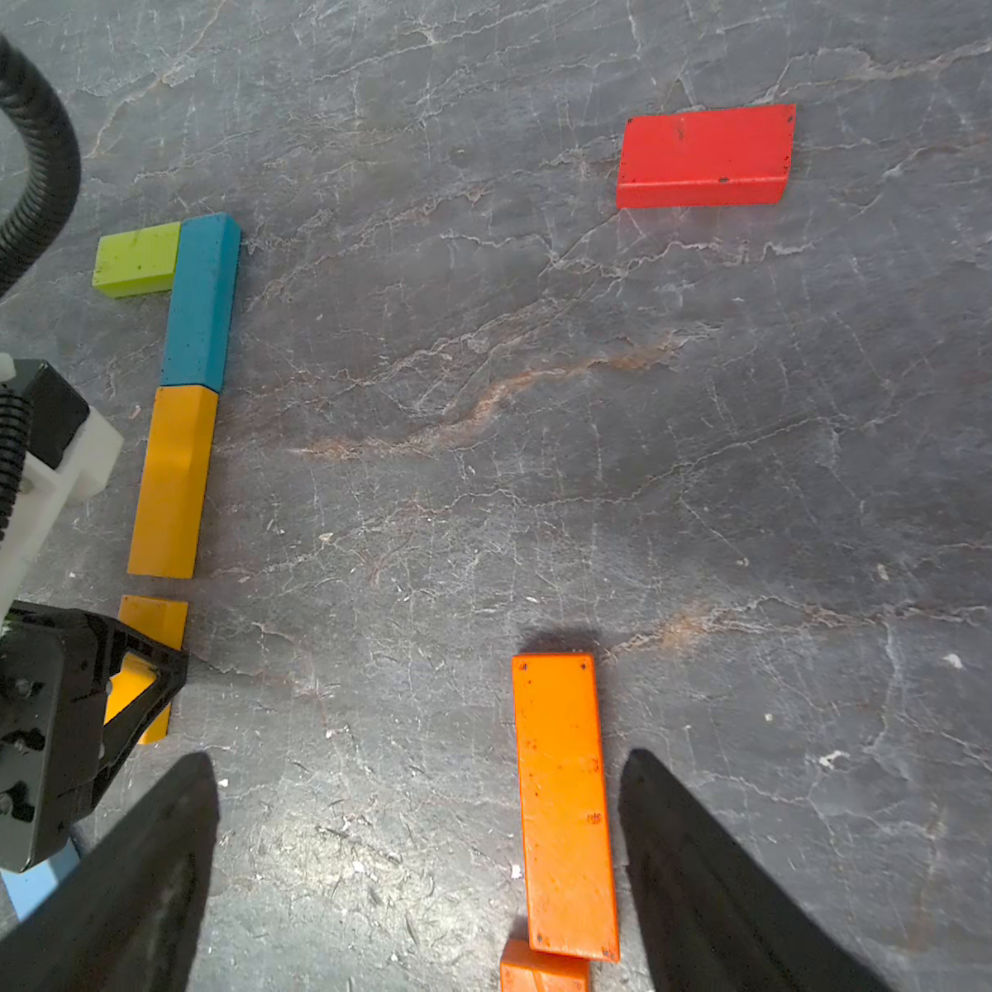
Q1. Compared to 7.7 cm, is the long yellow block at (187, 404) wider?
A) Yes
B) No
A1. B

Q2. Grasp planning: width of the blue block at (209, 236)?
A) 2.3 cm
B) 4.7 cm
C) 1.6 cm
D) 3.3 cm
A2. D

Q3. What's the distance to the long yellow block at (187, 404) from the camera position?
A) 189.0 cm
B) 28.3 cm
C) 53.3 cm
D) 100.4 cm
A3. B

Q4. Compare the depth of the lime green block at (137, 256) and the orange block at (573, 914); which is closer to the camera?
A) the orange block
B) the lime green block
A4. A

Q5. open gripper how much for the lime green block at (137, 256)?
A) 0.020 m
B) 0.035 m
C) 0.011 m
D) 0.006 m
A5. B

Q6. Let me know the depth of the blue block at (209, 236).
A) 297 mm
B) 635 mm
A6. A

